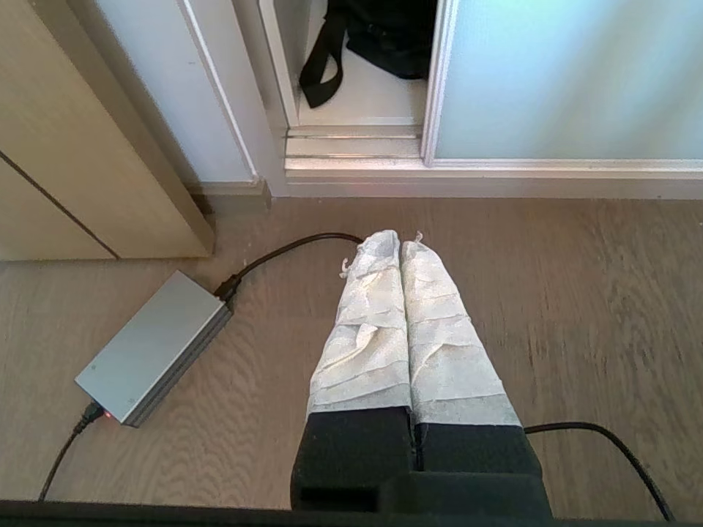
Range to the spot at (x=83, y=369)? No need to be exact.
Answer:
69 centimeters.
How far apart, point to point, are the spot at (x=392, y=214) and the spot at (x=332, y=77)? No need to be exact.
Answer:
27 centimeters.
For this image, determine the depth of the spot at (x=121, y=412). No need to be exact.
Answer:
66 centimeters.
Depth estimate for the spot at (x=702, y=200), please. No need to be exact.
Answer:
82 centimeters.
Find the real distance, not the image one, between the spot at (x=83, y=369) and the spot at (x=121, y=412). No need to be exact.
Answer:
9 centimeters.
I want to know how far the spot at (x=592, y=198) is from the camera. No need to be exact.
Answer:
84 centimeters.
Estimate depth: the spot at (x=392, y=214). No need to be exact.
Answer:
84 centimeters.
